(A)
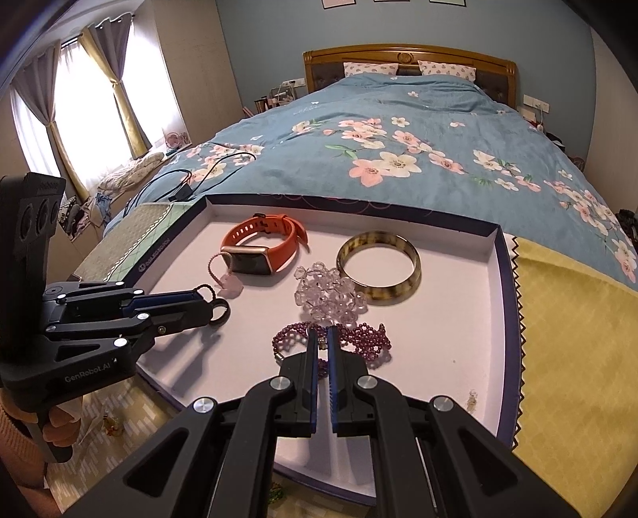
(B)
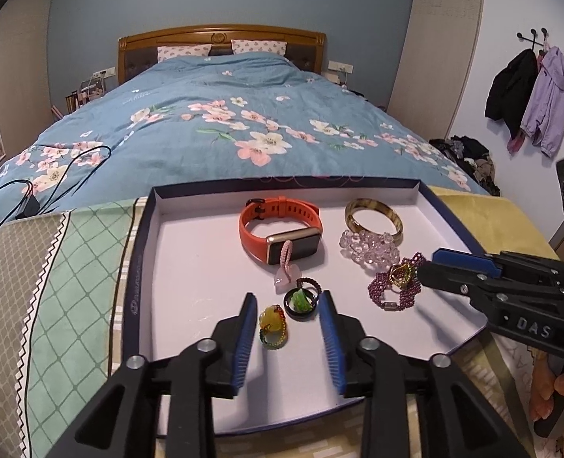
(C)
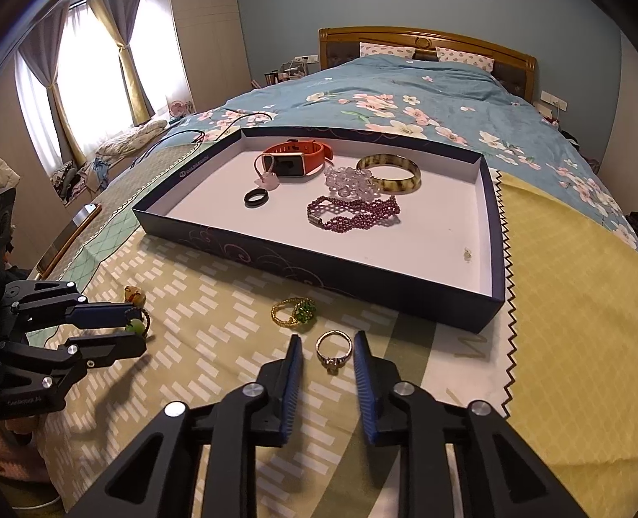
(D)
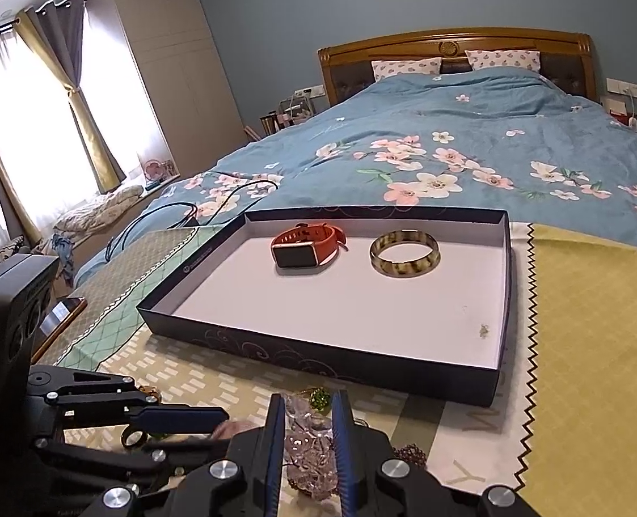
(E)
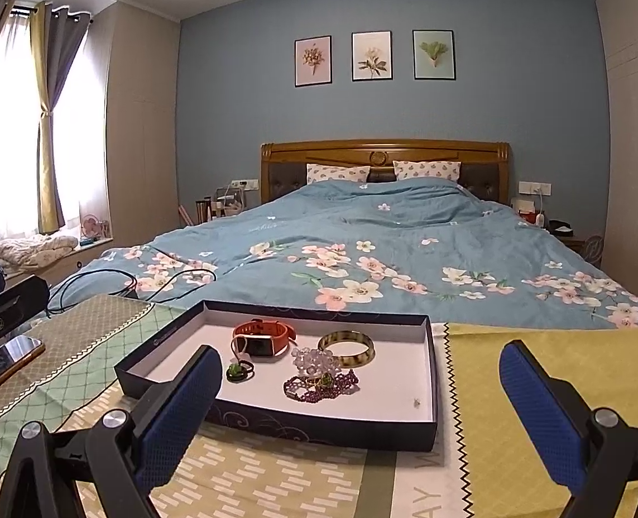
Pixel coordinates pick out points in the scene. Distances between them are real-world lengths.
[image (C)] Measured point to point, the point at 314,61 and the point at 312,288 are 2.614 m apart.
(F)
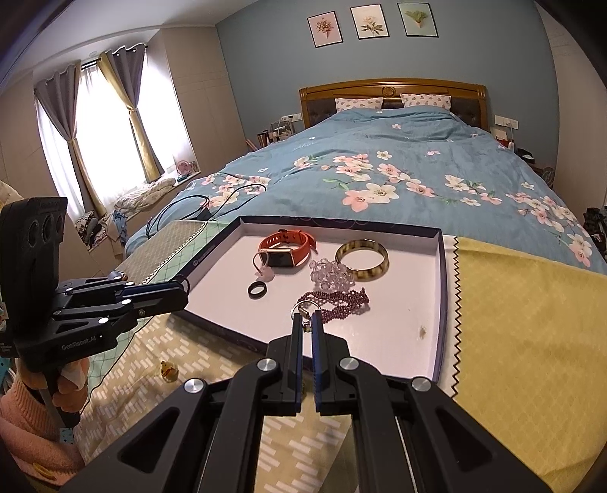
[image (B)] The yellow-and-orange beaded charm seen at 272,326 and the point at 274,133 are 0.495 m apart.
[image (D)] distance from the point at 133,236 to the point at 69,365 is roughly 0.746 m
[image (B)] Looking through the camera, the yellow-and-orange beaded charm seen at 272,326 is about 0.137 m away.
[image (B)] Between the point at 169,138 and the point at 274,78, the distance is 1.214 m.
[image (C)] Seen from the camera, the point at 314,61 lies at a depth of 1.932 m.
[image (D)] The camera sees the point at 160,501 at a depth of 0.060 m.
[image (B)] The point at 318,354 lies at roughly 0.134 m from the camera.
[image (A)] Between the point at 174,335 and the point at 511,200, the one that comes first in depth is the point at 174,335.
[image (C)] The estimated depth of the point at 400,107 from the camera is 0.639 m.
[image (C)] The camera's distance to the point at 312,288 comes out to 0.155 m.
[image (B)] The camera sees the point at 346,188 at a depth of 0.244 m.
